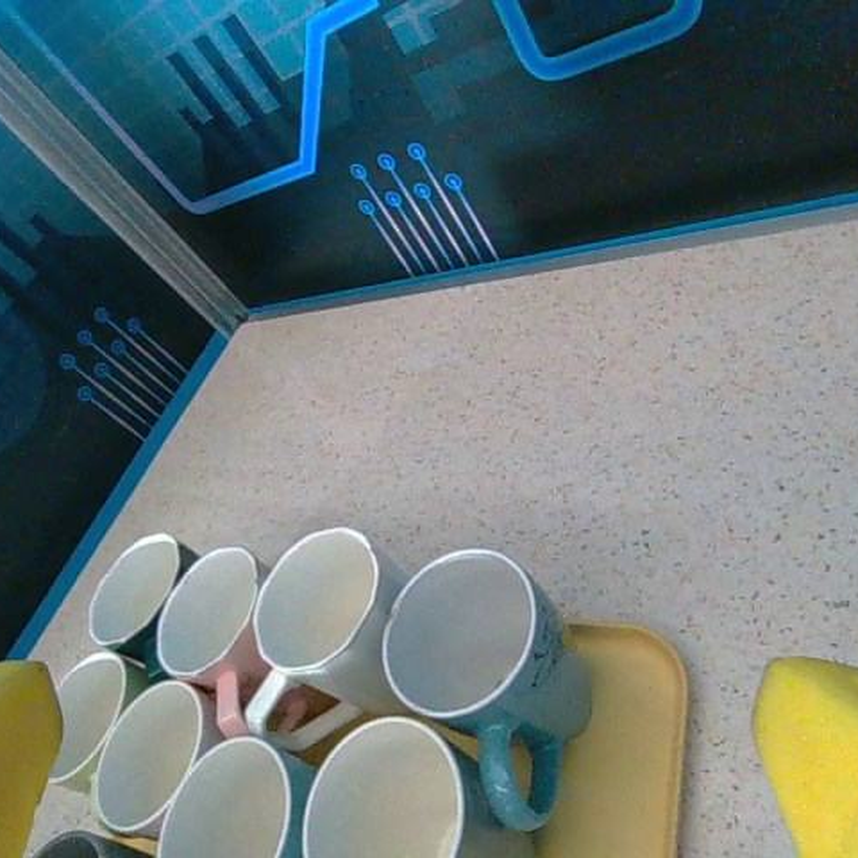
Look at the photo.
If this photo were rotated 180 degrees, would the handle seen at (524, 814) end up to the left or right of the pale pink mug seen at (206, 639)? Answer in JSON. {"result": "left"}
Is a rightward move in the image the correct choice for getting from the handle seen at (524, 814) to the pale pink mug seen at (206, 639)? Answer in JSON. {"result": "no"}
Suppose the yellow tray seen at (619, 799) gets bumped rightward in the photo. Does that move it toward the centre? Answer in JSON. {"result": "no"}
